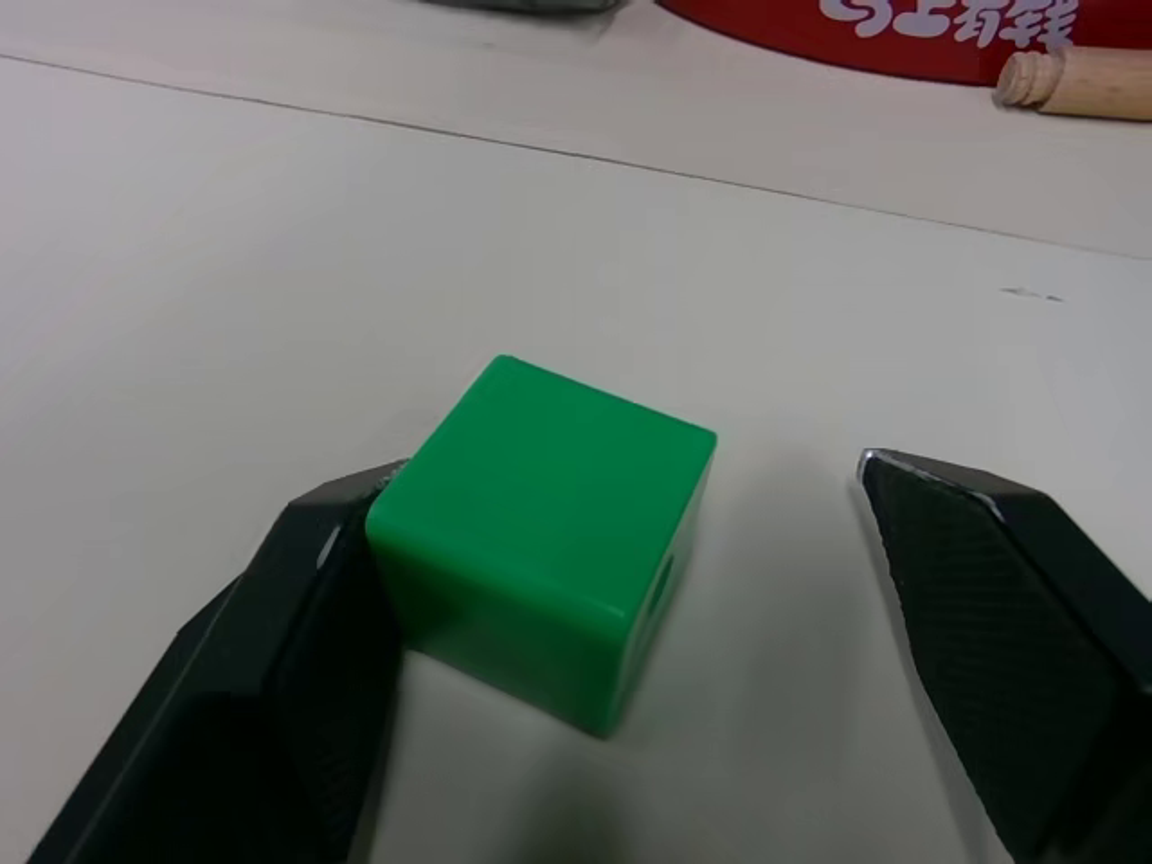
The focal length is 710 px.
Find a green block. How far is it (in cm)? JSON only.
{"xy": [530, 539], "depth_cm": 7.1}
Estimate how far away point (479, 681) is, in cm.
8.8
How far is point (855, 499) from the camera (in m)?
0.107
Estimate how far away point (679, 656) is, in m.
0.091
